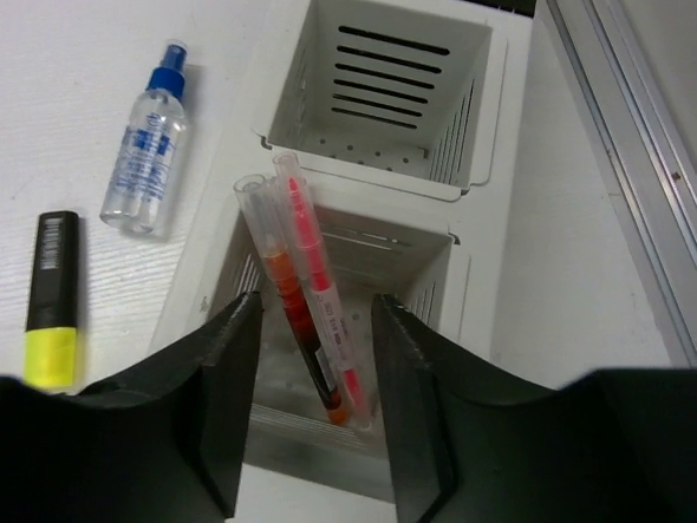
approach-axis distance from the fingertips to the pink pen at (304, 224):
2.2 cm
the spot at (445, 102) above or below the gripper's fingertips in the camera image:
Above
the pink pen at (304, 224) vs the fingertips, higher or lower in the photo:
Higher
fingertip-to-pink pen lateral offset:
Left 0.4 cm
